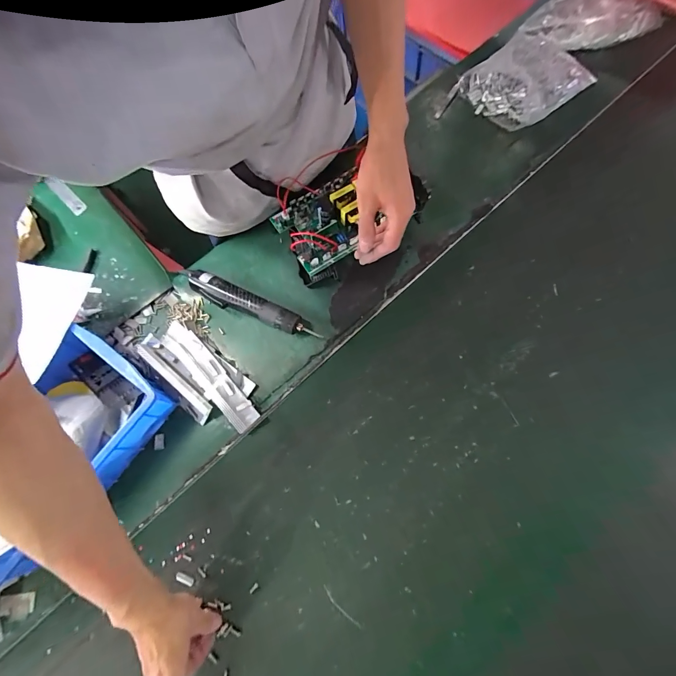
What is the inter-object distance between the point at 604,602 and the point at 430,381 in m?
0.33

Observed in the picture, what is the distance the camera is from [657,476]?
1.928ft

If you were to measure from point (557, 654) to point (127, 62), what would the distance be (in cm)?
67.9

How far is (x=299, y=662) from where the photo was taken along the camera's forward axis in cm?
44.0

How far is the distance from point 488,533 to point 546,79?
2.570 ft

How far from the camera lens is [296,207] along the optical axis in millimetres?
562

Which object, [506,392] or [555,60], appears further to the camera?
[555,60]

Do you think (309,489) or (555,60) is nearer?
(309,489)

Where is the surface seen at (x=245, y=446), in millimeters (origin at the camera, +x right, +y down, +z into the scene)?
(-138, 163, 516)

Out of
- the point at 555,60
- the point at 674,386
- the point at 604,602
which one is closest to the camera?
the point at 604,602

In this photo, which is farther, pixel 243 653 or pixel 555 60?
pixel 555 60

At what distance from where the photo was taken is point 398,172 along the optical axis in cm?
38.7

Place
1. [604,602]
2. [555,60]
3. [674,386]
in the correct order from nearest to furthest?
[604,602], [674,386], [555,60]

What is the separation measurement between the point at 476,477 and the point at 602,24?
2.721ft

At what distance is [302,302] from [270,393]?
0.16m

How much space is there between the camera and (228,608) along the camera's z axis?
452mm

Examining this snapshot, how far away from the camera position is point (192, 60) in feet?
0.77

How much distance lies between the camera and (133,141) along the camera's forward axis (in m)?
0.25

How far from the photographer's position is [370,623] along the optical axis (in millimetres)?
446

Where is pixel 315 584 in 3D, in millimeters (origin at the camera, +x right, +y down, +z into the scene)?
(-30, 328, 459)

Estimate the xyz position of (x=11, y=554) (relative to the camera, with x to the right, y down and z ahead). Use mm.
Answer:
(-400, 266, 422)

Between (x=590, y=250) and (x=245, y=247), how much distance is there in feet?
1.99

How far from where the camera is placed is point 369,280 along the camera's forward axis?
56.5cm
